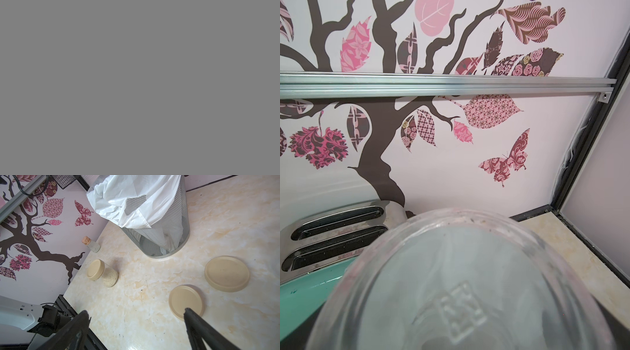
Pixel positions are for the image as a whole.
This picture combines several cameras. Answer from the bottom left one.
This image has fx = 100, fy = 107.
- I want to know the distance between the gripper fingertips and the loose lid at (185, 302).
- around 0.217 meters
